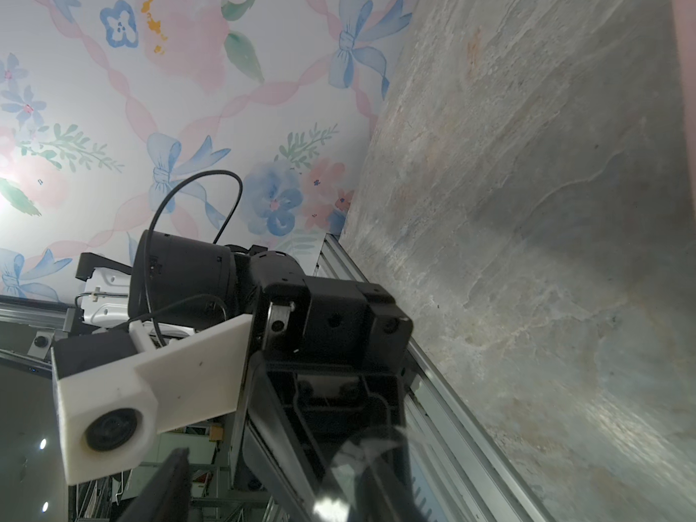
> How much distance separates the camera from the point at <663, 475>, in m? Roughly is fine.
0.23 metres
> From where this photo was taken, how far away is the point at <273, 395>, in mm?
124 millimetres
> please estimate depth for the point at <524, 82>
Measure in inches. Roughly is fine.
15 inches
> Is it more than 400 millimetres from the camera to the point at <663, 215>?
no
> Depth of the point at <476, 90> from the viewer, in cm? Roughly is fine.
43 centimetres
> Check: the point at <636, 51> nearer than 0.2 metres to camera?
no
